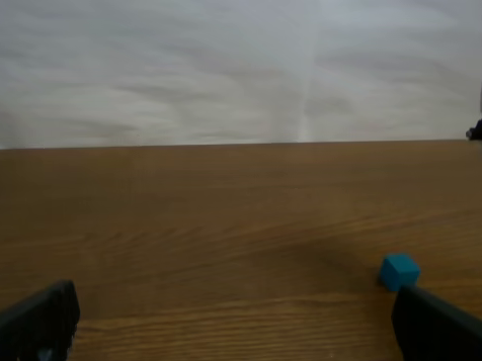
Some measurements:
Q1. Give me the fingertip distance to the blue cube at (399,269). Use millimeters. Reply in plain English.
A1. The straight-line distance between the gripper tips and the blue cube at (399,269) is 296 mm.

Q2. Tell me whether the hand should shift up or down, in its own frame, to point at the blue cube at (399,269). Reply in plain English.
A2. For pointing at the blue cube at (399,269), the required vertical shift in gripper coordinates is down.

